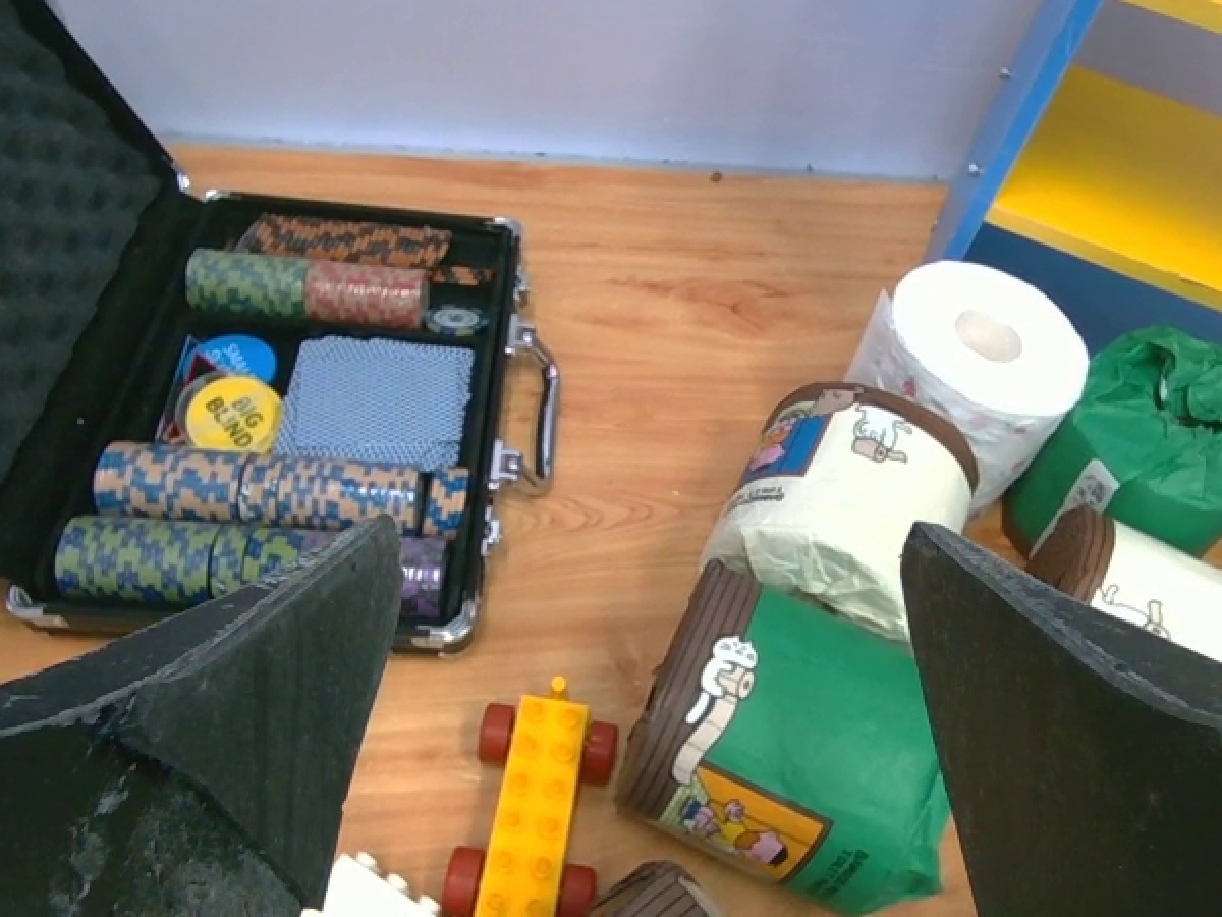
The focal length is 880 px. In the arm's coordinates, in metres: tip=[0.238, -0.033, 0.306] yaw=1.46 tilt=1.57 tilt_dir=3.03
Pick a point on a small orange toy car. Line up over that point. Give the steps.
Small orange toy car: pixel (557, 748)
Spot straight below the gripper: (567, 904)
Gap right in the image ≈ -0.010 m
Gap up in the image ≈ 0.057 m
Image right, in the arm's axes = (cos(yaw), sin(yaw)) = (cos(1.46), sin(1.46)) = (0.111, 0.994)
Image up, in the arm's axes = (-sin(yaw), cos(yaw)) = (-0.994, 0.111)
Move = gap right × image right + gap up × image up = -0.010 × (0.111, 0.994) + 0.057 × (-0.994, 0.111) = (-0.058, -0.004) m
New position = tip + move = (0.238, -0.033) + (-0.058, -0.004) = (0.180, -0.037) m
Distance to move = √((-0.058)² + (-0.004)²) = 0.058 m
Lined up already (within 0.02 m)? 0.058 ≥ 0.02, so no
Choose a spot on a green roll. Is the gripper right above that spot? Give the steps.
Green roll: pixel (1161, 453)
Spot straight below the gripper: (567, 904)
Gap right in the image ≈ 0.274 m
Gap up in the image ≈ 0.186 m
Image right, in the arm's axes = (cos(yaw), sin(yaw)) = (cos(1.46), sin(1.46)) = (0.111, 0.994)
Image up, in the arm's axes = (-sin(yaw), cos(yaw)) = (-0.994, 0.111)
Move = gap right × image right + gap up × image up = 0.274 × (0.111, 0.994) + 0.186 × (-0.994, 0.111) = (-0.154, 0.293) m
New position = tip + move = (0.238, -0.033) + (-0.154, 0.293) = (0.084, 0.260) m
Distance to move = √((-0.154)² + 0.293²) = 0.331 m
Lined up (within 0.02 m)? 0.331 ≥ 0.02, so no
